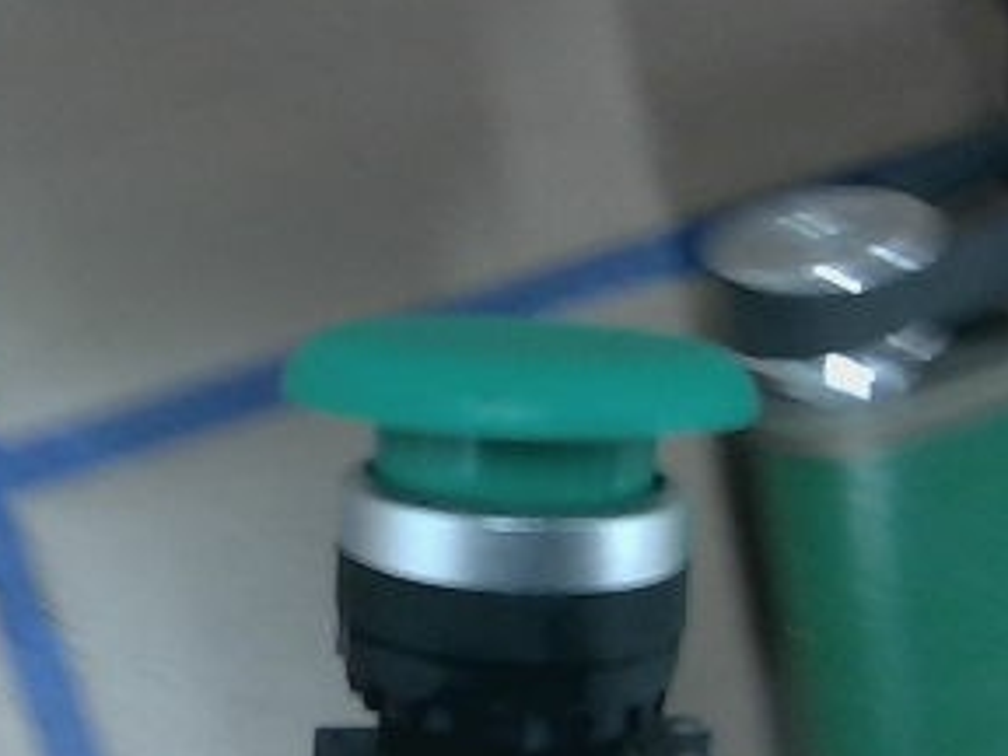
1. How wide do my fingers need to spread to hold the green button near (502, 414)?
1.6 cm
